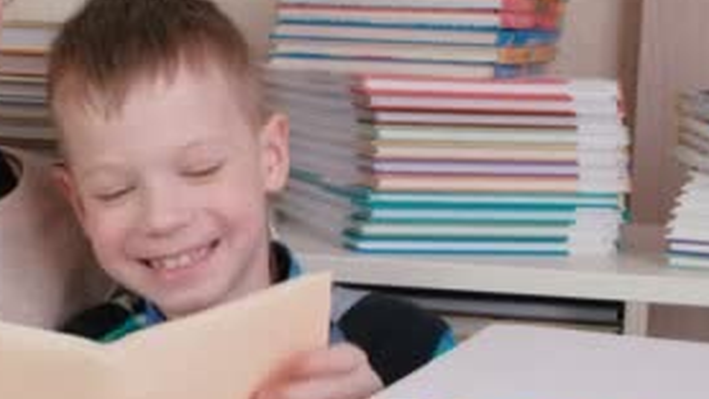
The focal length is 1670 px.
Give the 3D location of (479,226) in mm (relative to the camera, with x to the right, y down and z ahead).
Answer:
(130, 28, 1739)

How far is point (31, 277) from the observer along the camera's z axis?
4.90 feet

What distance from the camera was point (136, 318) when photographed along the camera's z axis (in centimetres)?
145

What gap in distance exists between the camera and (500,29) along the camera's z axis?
173cm

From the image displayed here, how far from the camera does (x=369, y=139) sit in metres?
1.73

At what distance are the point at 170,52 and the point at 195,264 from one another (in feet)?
0.57

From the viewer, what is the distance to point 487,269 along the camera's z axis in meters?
1.69

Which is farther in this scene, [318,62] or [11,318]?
[318,62]

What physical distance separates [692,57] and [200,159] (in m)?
0.86

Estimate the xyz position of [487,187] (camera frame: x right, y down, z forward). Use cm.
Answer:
(14, -1, 173)

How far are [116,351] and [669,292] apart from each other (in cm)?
86

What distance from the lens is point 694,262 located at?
1730 millimetres

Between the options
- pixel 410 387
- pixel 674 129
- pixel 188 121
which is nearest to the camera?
pixel 410 387

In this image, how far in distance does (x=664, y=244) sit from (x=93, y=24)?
75cm

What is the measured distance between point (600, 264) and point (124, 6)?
579mm

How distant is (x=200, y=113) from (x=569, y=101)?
506mm

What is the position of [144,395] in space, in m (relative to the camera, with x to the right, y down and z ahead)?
(-0.12, 0.11, 0.96)

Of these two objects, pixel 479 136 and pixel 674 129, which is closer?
pixel 479 136

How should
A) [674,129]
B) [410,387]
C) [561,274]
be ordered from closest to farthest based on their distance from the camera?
[410,387], [561,274], [674,129]

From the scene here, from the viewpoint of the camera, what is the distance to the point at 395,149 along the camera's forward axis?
1.71 metres

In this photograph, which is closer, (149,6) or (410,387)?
(410,387)

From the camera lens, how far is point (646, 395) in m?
0.93

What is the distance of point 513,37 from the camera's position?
177cm
